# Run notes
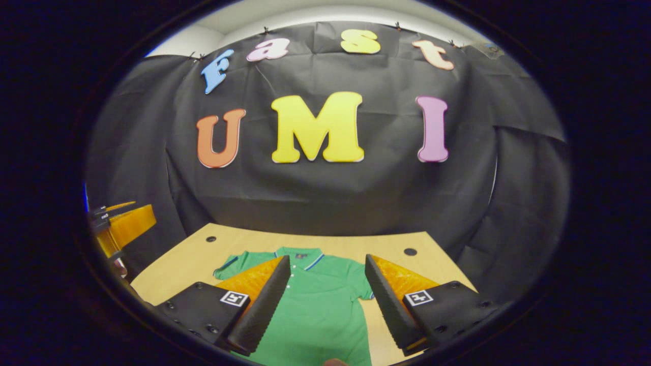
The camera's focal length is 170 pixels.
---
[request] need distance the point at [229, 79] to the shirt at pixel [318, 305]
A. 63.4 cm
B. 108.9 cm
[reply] B
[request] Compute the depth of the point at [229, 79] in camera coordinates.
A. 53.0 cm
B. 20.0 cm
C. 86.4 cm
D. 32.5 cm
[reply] A
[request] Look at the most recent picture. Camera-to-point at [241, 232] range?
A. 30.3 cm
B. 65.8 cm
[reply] B
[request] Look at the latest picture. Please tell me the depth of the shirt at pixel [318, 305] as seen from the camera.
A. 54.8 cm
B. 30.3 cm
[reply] B
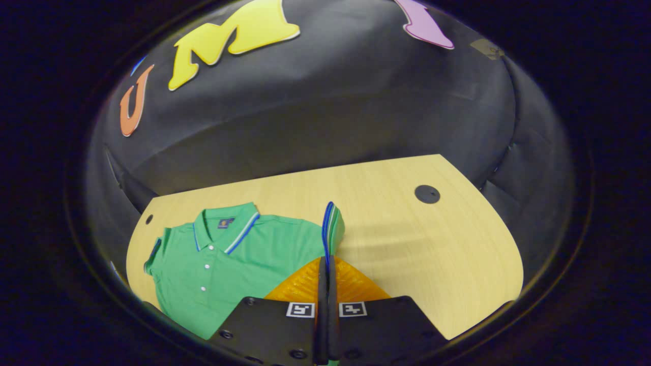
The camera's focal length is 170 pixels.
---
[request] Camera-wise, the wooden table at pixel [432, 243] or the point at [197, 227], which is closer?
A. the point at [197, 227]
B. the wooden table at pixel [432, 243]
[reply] B
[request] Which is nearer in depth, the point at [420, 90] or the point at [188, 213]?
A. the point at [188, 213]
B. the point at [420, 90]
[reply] B
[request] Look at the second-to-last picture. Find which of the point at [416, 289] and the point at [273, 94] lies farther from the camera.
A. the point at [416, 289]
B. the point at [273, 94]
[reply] B
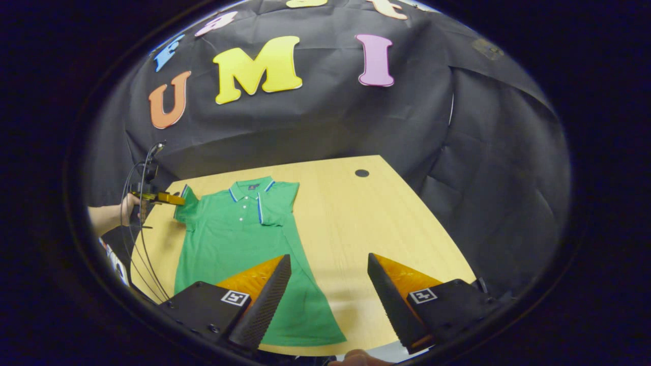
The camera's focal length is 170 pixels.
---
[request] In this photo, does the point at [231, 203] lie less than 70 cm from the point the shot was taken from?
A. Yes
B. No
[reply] A
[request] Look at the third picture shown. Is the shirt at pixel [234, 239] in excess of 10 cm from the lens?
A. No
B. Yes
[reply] B
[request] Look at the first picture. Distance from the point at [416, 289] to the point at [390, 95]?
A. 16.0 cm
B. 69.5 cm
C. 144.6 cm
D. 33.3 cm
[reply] B
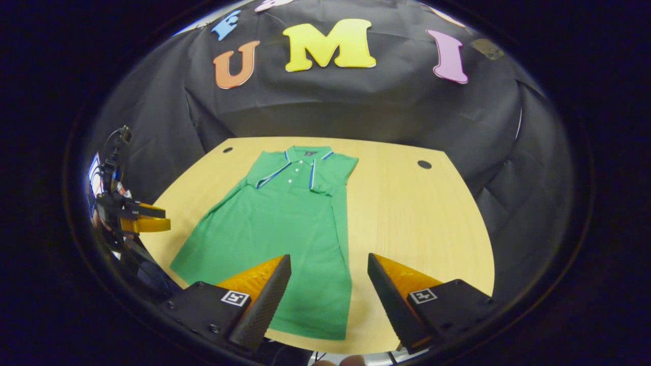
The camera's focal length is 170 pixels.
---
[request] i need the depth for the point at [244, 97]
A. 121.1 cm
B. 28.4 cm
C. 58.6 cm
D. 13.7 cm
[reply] C
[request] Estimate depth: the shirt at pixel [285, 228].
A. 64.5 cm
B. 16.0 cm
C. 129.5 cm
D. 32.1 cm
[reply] D
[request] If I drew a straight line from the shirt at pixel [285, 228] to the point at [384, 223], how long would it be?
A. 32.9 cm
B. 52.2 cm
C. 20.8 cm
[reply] C
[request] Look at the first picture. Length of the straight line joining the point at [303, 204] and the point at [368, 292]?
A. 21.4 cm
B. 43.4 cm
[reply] B
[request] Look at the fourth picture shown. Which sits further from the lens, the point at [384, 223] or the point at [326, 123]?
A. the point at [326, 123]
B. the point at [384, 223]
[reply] A
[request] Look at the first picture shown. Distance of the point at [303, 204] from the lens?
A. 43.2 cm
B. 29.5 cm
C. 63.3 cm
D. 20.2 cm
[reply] C
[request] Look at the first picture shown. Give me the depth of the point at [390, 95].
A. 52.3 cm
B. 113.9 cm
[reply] A
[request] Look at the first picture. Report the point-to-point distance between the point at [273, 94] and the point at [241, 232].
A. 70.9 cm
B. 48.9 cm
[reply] A
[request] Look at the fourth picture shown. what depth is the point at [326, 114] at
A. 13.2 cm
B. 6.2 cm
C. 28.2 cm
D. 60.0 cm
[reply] D
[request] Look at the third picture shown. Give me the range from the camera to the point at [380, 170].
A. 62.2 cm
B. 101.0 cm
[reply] A
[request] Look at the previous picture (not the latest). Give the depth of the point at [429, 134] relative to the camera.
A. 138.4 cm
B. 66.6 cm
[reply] B
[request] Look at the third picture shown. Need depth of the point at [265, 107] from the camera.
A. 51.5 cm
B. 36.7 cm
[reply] A
